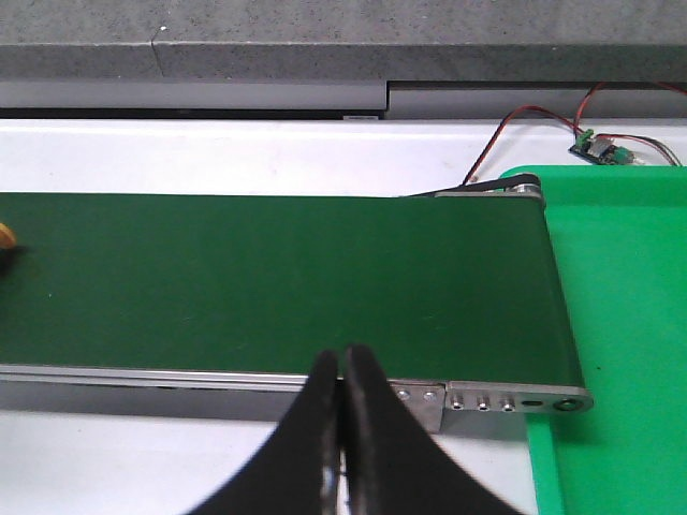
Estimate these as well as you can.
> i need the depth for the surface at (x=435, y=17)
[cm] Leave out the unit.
51.8
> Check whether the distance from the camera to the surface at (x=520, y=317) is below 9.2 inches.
no
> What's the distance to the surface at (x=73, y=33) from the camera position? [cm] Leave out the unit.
52.9
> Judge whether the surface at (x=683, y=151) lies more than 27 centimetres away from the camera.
yes
